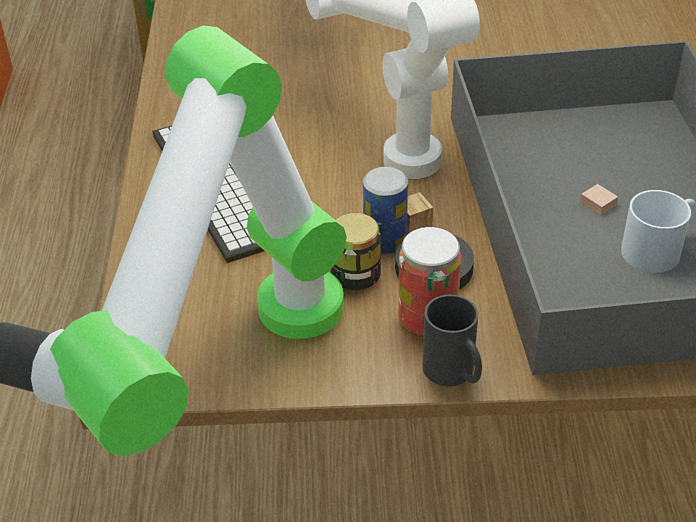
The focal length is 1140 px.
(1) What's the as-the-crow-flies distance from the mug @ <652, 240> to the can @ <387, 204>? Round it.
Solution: 0.4 m
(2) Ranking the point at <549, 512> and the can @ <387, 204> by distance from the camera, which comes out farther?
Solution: the point at <549, 512>
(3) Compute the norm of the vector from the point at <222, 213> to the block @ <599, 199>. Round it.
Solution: 0.6 m
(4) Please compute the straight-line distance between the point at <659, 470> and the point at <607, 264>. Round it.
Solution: 0.7 m
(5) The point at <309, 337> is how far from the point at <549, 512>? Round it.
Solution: 0.8 m
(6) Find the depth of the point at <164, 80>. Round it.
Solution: 2.1 m
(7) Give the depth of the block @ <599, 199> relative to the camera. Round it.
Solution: 1.8 m
